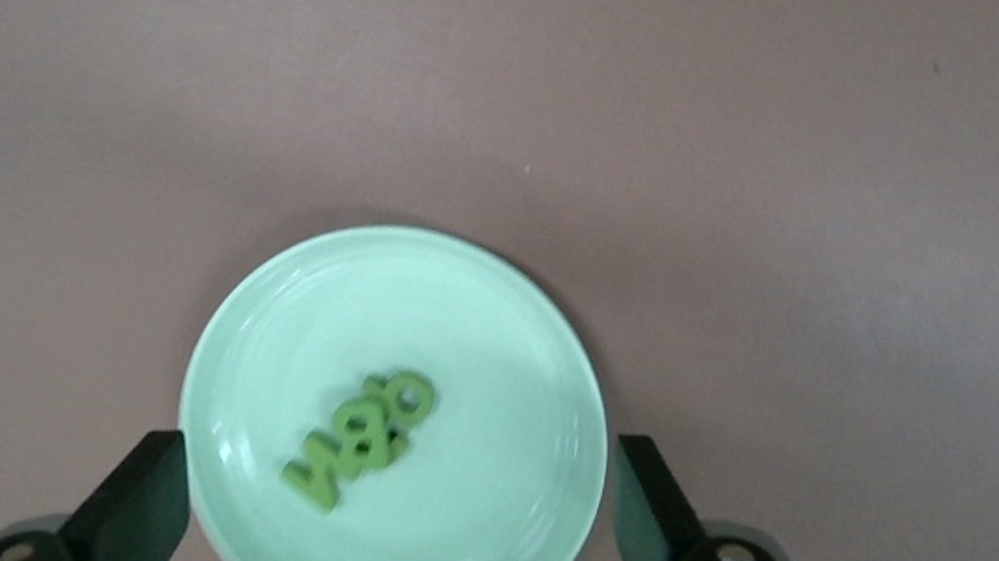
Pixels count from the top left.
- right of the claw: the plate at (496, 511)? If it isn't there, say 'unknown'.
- Yes.
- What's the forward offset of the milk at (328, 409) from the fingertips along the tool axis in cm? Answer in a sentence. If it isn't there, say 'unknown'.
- unknown
